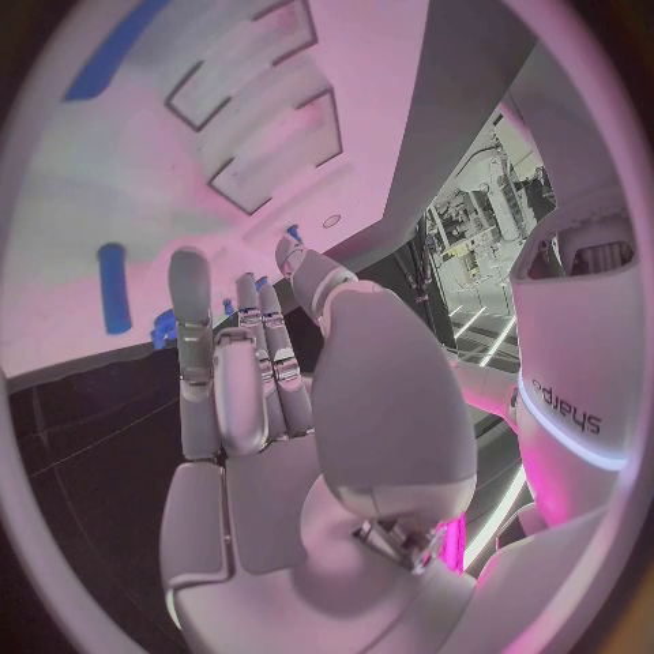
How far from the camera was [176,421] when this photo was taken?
0.59 m

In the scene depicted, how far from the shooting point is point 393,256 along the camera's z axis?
677 mm

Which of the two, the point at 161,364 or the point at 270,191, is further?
the point at 161,364

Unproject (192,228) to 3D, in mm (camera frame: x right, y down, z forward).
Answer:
(-90, -56, 105)

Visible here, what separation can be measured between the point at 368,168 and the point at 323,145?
0.277 feet

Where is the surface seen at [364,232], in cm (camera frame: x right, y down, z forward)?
(7.7, -13.2, 30.0)

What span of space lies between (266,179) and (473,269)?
13.917ft

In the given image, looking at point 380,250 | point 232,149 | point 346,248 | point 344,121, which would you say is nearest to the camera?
point 232,149

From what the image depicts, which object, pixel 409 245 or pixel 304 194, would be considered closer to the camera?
pixel 304 194

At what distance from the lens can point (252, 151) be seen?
66 millimetres

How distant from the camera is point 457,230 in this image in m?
2.73

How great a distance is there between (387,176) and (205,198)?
17.5 cm

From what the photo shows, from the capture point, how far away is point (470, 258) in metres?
2.86

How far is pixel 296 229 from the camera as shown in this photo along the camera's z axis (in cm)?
17.1

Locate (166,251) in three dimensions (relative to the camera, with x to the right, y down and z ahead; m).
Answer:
(-0.115, -0.045, 0.105)

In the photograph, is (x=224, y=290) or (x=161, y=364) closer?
(x=224, y=290)

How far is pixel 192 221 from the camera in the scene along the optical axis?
0.327 feet

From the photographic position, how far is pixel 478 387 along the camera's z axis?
350mm

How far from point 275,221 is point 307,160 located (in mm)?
74

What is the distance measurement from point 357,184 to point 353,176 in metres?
0.02

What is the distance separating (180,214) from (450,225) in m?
3.96

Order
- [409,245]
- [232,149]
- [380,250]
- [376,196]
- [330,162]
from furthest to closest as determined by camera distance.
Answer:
[409,245]
[380,250]
[376,196]
[330,162]
[232,149]

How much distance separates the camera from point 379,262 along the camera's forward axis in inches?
26.76
